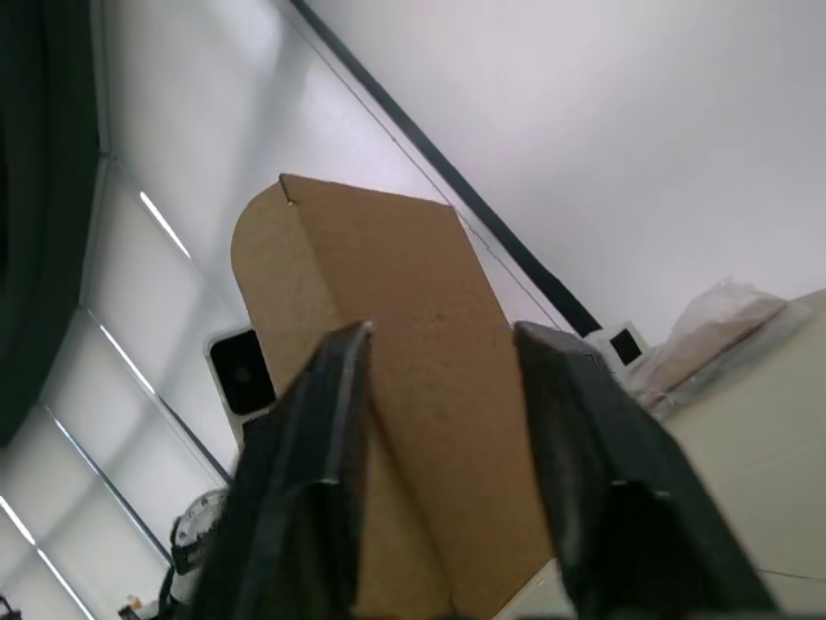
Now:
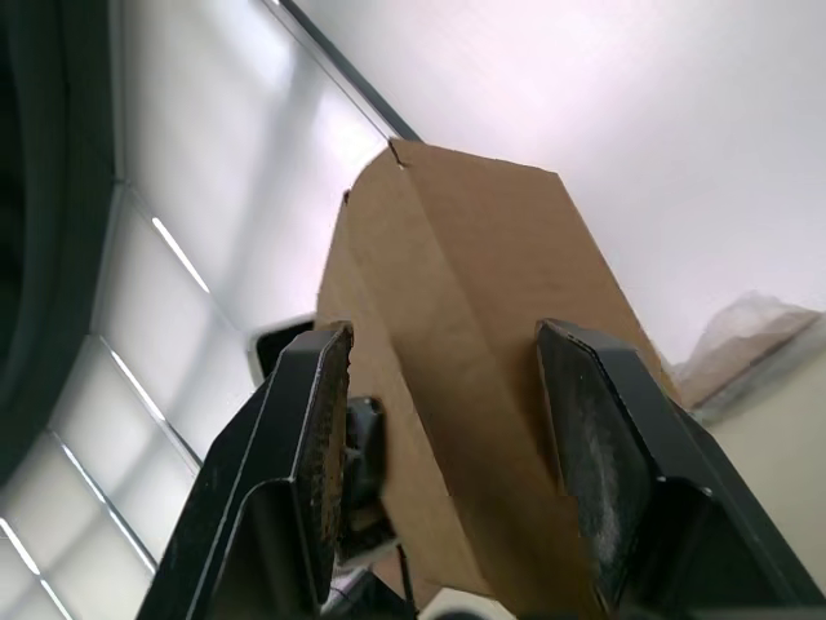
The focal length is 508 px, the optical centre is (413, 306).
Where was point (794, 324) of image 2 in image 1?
[764, 312]
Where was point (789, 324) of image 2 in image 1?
[760, 311]
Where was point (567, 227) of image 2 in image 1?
moved
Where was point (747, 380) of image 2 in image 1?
[718, 365]
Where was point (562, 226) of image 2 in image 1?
moved
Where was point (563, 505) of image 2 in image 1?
on the gripper
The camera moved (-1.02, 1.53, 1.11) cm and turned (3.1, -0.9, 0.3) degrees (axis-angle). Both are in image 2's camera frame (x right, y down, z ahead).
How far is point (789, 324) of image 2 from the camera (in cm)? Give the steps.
In image 1: (760, 311)
Lens distortion: small
With the camera's turn undone = (760, 311) rotated by (-3.1, 0.9, -0.3) degrees = (773, 337)
Shift in x = 773 - 789 = -16 px
Pixels from centre = 773 - 413 = 360 px
Depth = (focal length * move right - pixels from centre * move ahead) / shift = (508 * (-1.02) - 360 * 1.11) / (-16) = (-518.16 - 399.6) / (-16) = -917.76 / (-16) = 57.4 cm
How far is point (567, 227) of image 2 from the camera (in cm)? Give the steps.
In image 1: it moved, so can't triangulate
Depth by eye ~ 13.9 cm
